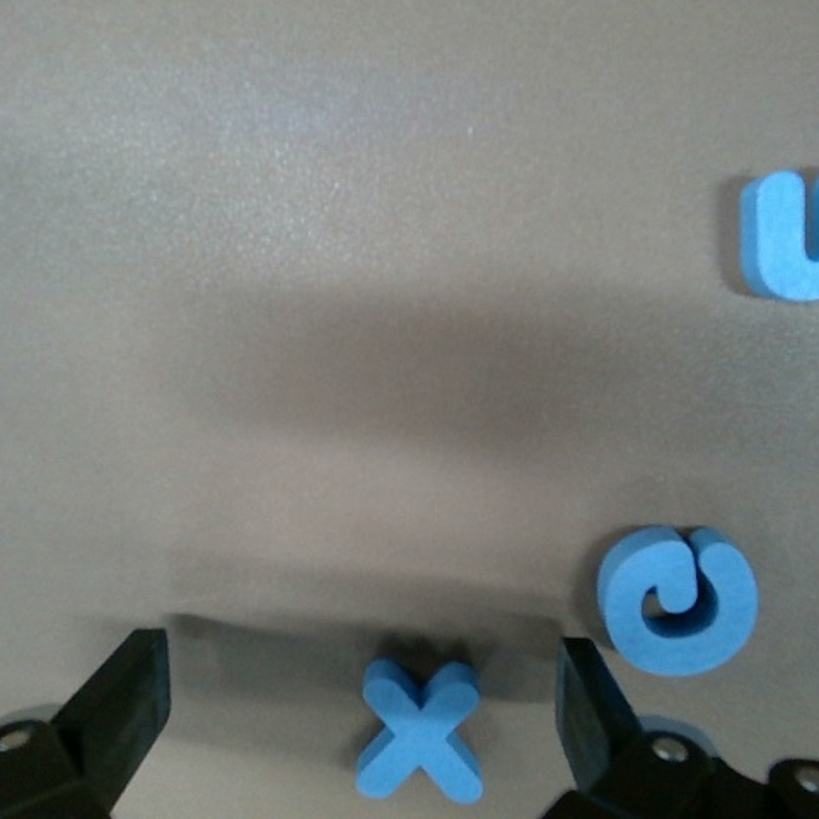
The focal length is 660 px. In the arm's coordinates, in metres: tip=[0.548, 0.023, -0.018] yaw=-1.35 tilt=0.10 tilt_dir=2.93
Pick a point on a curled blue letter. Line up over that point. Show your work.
Curled blue letter: pixel (678, 598)
Spot straight below the gripper: (363, 666)
Error right in the image ≈ 0.069 m
Error up in the image ≈ 0.026 m
Image right, in the arm's axes = (cos(yaw), sin(yaw)) = (cos(-1.35), sin(-1.35)) = (0.219, -0.976)
Image up, in the arm's axes = (-sin(yaw), cos(yaw)) = (0.976, 0.219)
Move = error right × image right + error up × image up = 0.069 × (0.219, -0.976) + 0.026 × (0.976, 0.219) = (0.040, -0.062) m
New position = tip + move = (0.548, 0.023) + (0.040, -0.062) = (0.588, -0.039) m
Length of the move = √(0.040² + (-0.062)²) = 0.074 m
Lined up already (within 0.02 m)? 0.074 ≥ 0.02, so no
